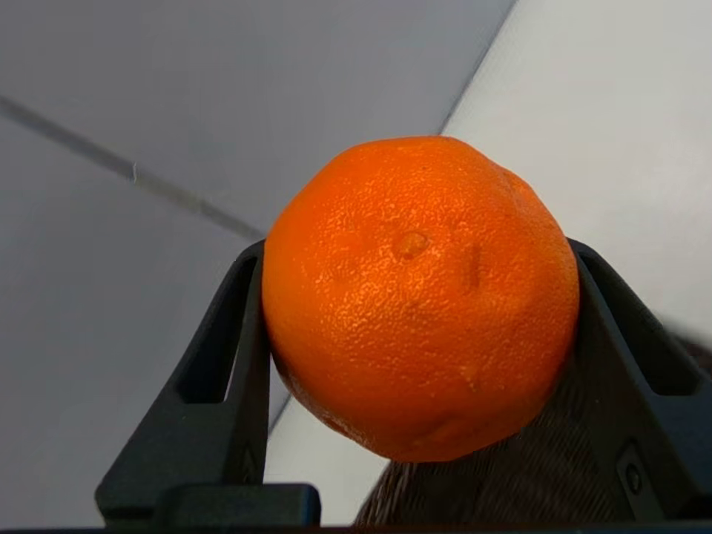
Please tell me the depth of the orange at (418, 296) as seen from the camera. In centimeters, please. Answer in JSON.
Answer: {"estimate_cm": 8.1}
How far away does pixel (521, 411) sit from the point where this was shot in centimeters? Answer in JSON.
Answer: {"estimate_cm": 9.0}
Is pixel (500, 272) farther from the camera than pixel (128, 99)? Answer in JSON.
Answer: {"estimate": false}
